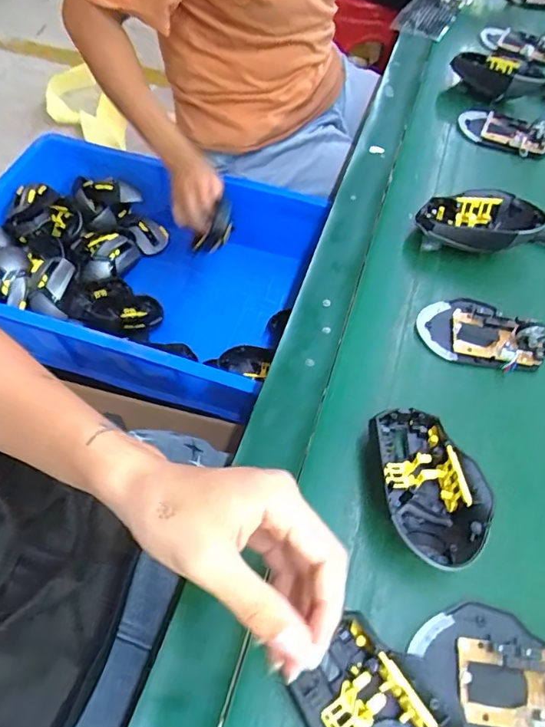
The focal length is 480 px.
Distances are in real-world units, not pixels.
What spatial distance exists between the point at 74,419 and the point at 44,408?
0.075ft

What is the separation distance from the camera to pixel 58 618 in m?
0.315

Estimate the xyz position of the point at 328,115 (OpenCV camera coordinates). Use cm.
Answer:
(9.8, -43.5, 84.5)

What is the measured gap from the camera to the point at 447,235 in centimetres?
46.1

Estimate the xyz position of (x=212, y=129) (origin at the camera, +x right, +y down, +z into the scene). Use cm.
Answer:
(-10.0, -39.0, 81.1)

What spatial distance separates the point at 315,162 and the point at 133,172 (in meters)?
0.327

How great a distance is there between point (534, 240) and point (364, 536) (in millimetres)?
347

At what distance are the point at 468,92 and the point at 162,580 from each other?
2.233 feet

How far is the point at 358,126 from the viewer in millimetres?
864

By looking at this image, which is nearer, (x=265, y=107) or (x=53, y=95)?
(x=265, y=107)

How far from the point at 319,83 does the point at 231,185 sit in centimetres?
22.3

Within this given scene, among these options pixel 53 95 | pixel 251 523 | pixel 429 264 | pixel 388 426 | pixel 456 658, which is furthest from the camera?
pixel 53 95

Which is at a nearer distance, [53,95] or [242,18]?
[242,18]

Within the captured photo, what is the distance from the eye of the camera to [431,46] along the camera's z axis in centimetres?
71.1

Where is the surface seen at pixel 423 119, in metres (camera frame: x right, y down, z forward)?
(0.199, -0.321, 0.630)

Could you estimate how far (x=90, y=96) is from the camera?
5.698 ft

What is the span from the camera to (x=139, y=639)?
15.33 inches

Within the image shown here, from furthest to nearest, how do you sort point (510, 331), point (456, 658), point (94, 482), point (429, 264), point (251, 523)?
point (429, 264), point (510, 331), point (456, 658), point (94, 482), point (251, 523)

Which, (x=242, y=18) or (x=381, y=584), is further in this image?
(x=242, y=18)

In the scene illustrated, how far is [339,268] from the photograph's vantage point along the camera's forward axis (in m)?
0.461

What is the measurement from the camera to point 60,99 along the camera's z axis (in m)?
1.785

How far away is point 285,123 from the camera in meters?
0.807

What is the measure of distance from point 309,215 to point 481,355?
0.494 metres
